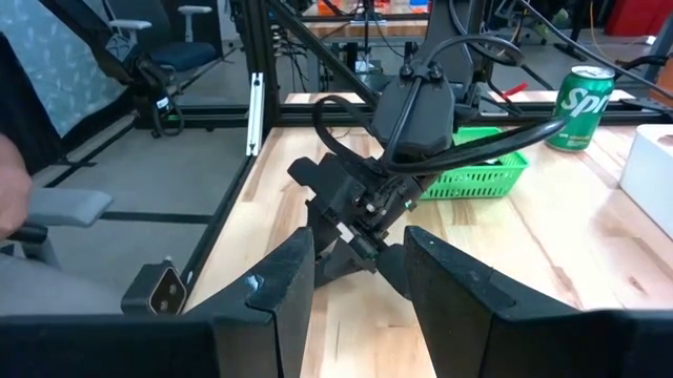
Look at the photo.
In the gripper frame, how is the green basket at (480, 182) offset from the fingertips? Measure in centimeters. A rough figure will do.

right by 17, down by 9, forward by 31

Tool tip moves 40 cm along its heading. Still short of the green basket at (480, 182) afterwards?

nope

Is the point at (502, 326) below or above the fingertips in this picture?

below

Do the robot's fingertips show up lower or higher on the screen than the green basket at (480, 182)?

lower

